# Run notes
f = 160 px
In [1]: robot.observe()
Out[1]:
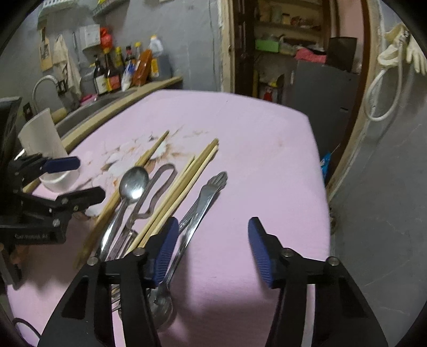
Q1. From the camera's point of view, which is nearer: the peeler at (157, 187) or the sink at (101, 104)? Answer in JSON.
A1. {"answer": "peeler"}

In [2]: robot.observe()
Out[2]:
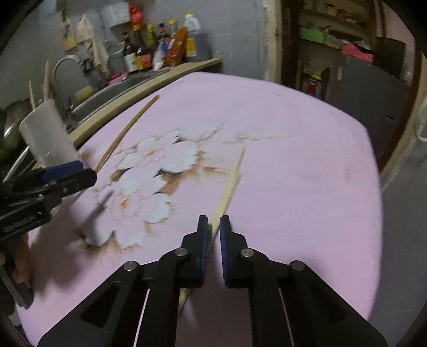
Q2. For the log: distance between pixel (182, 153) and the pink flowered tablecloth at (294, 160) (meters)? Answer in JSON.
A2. {"answer_m": 0.126}

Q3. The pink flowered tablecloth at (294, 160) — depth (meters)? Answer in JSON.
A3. {"answer_m": 0.163}

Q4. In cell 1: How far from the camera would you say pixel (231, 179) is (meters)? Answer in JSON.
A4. {"answer_m": 0.188}

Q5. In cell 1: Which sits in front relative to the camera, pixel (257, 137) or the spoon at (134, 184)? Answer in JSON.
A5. {"answer": "spoon at (134, 184)"}

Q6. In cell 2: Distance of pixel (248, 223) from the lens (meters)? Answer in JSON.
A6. {"answer_m": 0.127}

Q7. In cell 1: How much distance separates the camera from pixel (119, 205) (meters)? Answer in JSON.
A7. {"answer_m": 0.170}

